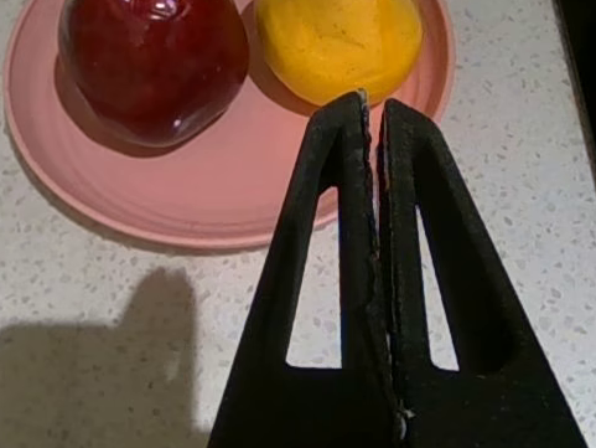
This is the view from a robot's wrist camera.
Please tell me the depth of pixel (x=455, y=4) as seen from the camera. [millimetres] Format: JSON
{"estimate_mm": 388}

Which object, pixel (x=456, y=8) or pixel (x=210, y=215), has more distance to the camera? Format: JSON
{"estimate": "pixel (x=456, y=8)"}

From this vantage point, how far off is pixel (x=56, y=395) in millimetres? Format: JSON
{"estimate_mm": 290}

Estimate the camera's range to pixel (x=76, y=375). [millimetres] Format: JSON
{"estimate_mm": 293}

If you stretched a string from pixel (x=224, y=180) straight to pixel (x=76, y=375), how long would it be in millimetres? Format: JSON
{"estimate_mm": 94}

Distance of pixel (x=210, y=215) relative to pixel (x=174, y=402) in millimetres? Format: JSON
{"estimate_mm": 73}

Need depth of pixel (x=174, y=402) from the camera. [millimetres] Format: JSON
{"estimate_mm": 289}

